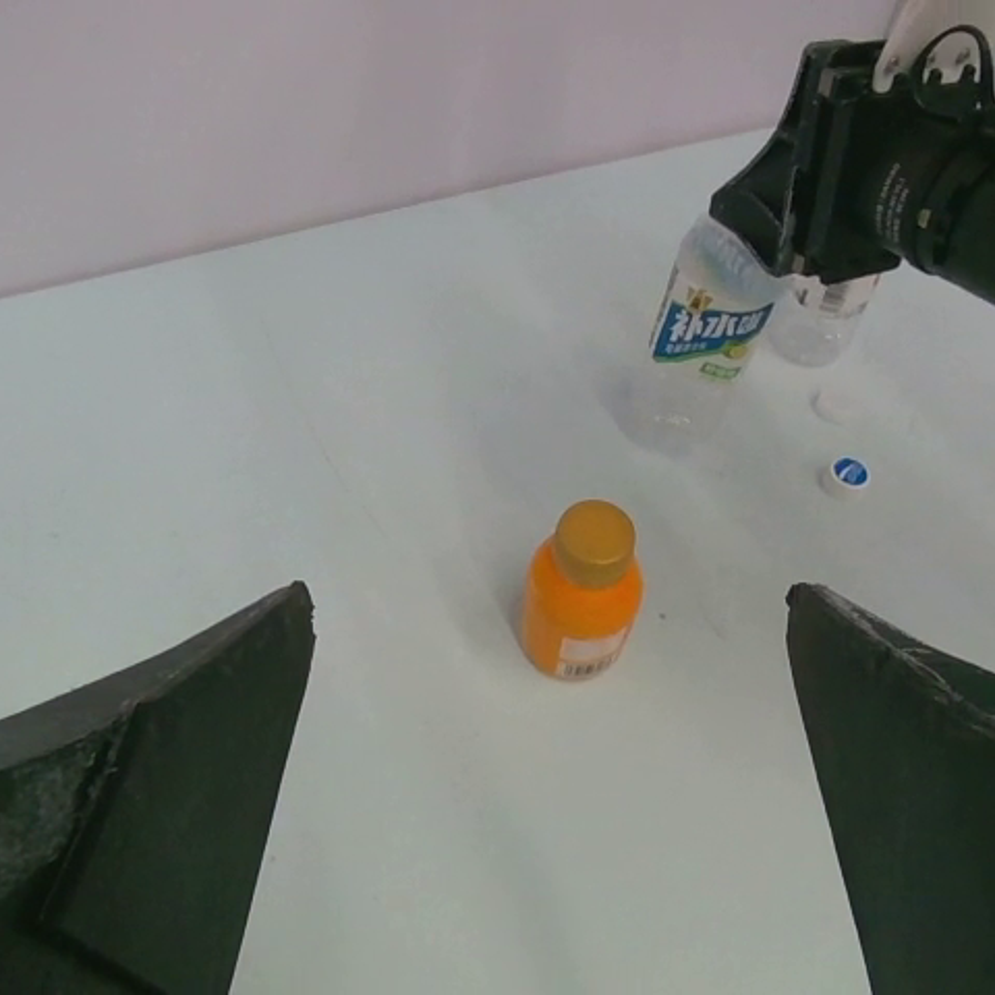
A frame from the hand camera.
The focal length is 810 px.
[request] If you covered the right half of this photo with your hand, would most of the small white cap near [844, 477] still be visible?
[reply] No
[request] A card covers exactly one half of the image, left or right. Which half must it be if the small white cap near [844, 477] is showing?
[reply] Left
